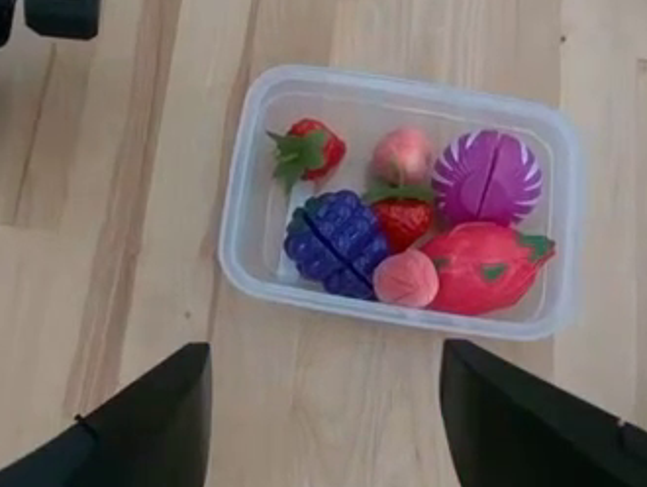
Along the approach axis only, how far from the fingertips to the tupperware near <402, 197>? 229 mm
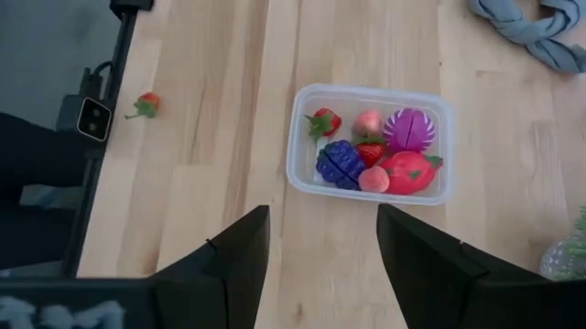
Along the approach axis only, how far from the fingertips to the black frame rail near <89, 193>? 228 mm
